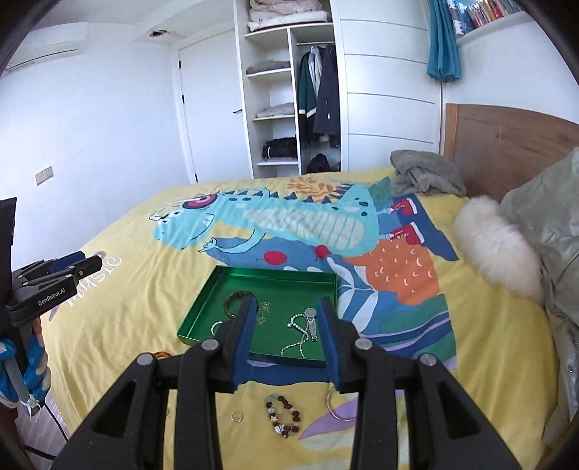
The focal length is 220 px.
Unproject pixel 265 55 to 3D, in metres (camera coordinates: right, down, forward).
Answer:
(-0.192, -1.741, 1.500)

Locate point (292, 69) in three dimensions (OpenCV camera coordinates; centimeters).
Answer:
(4.6, -125.1, 123.6)

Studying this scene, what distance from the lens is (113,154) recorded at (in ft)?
4.734

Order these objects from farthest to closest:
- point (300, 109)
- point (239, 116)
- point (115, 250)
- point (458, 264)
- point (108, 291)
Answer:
point (239, 116) > point (300, 109) > point (115, 250) > point (108, 291) > point (458, 264)

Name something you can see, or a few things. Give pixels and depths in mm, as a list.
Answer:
- bedspread (145,297): 495 mm
- tray (203,315): 450 mm

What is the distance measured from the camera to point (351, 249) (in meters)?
0.595

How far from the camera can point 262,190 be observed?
41.93 inches

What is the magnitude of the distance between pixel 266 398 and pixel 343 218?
0.605 metres

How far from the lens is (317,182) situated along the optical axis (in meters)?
1.119

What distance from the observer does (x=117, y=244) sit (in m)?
0.756

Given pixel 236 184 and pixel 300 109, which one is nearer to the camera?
pixel 236 184

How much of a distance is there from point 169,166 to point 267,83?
1.420 meters

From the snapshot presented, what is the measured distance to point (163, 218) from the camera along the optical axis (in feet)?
3.005

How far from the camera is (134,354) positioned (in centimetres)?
35.3

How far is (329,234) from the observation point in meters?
0.665

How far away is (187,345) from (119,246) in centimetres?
64.6

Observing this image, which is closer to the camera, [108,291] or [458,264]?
[458,264]

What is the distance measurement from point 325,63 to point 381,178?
0.988m
